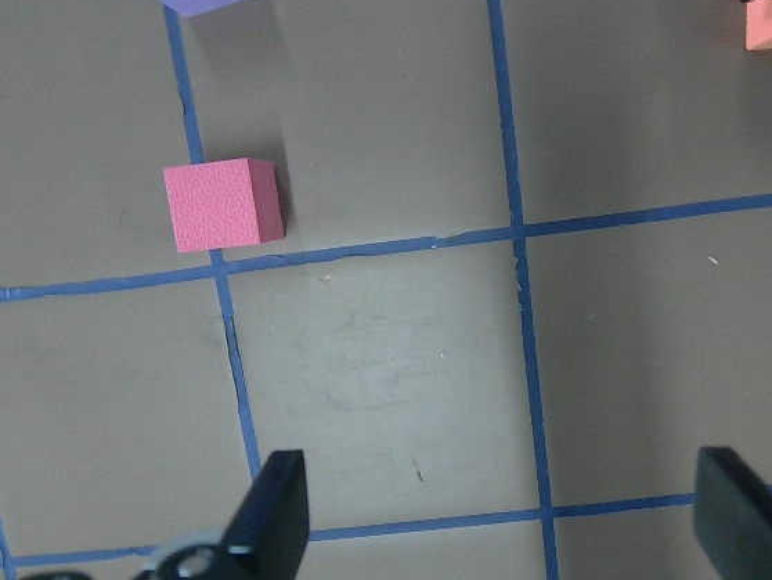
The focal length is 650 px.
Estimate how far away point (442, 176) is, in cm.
49.8
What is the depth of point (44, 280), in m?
0.524
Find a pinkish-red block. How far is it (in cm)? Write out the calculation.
Location: (223, 202)
Edge pixels: (170, 211), (279, 197)
Span in the image = sqrt((279 - 170)^2 + (211 - 197)^2) = 110 px
Real span: about 7.8 cm
Depth = focal length * real span / span in the image = 650 * 7.8 / 110 = 46.1 cm
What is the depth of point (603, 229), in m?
0.501
